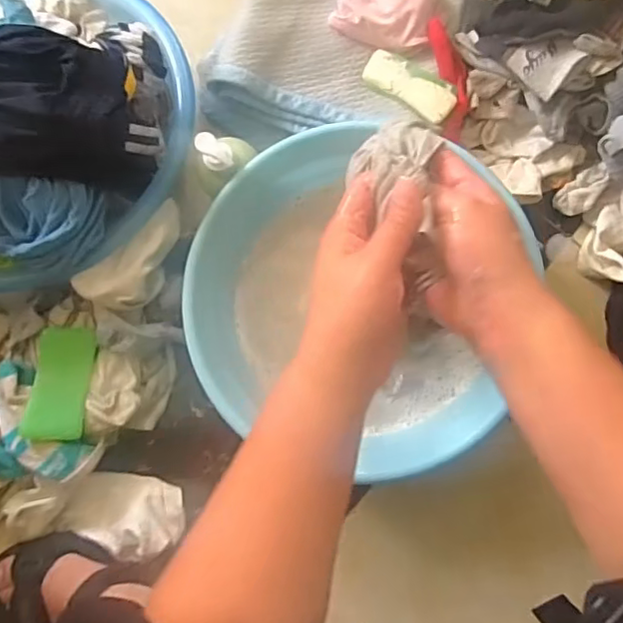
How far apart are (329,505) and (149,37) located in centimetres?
55.1

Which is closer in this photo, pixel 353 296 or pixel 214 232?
pixel 353 296

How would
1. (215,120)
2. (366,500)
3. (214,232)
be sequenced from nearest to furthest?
(214,232)
(366,500)
(215,120)

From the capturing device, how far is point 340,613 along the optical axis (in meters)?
0.669

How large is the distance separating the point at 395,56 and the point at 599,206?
1.026 ft

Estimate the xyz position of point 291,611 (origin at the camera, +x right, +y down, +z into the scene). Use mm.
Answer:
(-7, 128, 276)

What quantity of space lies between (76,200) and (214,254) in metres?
0.135

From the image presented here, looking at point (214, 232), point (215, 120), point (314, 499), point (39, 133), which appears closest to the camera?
point (314, 499)

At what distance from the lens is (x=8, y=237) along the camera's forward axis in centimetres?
58.8

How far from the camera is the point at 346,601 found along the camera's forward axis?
26.20 inches

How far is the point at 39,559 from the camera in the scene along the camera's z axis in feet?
2.095

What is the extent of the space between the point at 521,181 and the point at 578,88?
0.411 ft

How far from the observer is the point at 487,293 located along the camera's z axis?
303 millimetres

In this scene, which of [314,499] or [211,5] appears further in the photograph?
[211,5]

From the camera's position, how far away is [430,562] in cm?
65.0

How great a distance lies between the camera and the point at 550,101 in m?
0.630

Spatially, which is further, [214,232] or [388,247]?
[214,232]

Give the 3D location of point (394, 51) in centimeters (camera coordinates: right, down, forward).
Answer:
(10.3, -32.3, 67.8)

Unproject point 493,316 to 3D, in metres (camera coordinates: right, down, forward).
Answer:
(0.098, 0.002, 0.304)

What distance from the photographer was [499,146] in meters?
0.691

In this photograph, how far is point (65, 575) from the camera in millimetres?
631

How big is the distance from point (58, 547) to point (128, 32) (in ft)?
1.757

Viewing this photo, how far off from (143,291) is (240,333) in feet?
0.356
